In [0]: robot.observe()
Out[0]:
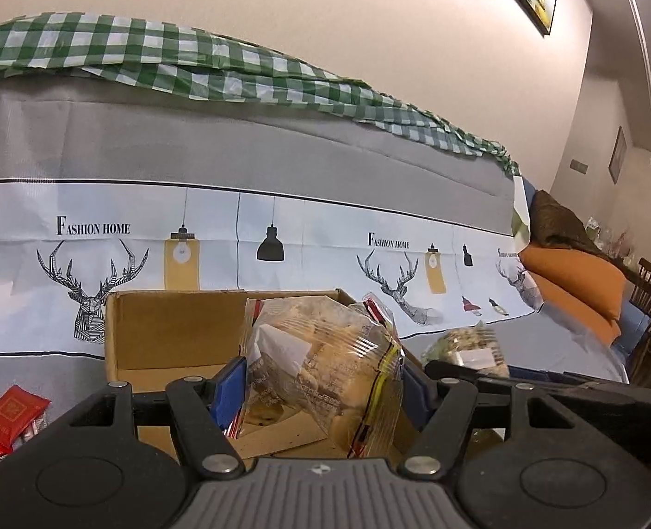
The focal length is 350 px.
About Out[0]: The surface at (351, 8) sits 70.6 centimeters from the camera.
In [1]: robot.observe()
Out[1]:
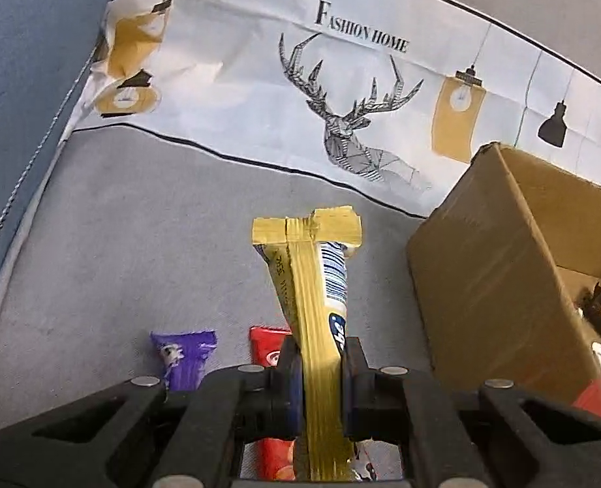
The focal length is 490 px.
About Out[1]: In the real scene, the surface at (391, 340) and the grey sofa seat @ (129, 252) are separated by 19.9 centimeters, point to point.
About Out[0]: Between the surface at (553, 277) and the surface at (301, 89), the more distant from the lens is the surface at (553, 277).
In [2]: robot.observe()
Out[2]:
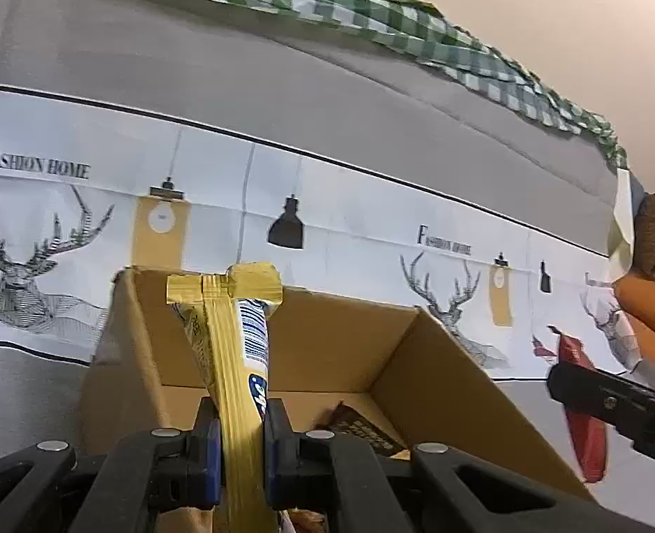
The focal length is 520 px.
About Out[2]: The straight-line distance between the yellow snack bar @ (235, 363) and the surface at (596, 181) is 125.1 centimeters.
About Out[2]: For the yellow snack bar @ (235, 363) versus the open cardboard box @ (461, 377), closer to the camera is the yellow snack bar.
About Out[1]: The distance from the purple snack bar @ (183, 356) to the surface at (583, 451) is 22.4 centimeters.
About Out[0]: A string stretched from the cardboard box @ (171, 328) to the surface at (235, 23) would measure 64.8 centimeters.
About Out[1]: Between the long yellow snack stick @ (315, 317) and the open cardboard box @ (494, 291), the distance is 21.1 centimeters.
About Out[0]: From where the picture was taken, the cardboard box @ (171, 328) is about 32.8 centimeters away.
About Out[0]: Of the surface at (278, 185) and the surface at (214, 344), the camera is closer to the surface at (214, 344).
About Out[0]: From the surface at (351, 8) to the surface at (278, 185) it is 54.3 centimeters.
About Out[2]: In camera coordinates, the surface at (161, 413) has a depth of 21.3 centimeters.
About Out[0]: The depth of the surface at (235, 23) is 59.5 centimeters.
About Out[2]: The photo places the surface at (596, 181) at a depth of 114.7 centimeters.
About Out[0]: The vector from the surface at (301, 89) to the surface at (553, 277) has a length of 109.5 centimeters.
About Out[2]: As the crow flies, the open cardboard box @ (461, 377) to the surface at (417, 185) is 41.9 centimeters.
